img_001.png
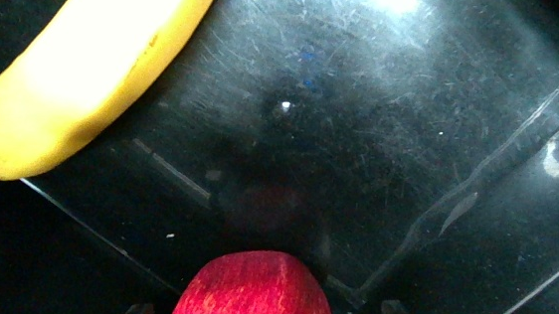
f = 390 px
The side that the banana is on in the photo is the left.
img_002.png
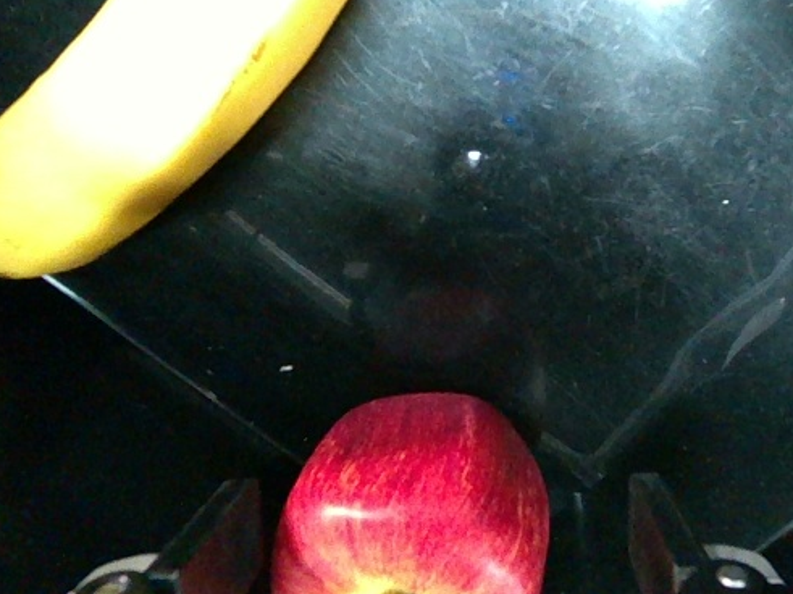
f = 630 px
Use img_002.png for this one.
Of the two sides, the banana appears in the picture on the left.
